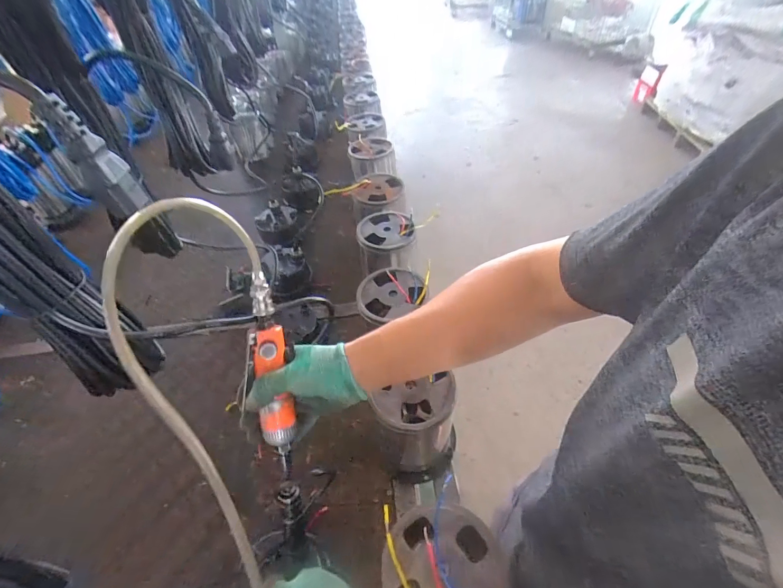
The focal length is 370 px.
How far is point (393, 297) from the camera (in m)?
0.592
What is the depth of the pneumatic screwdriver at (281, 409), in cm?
42.3
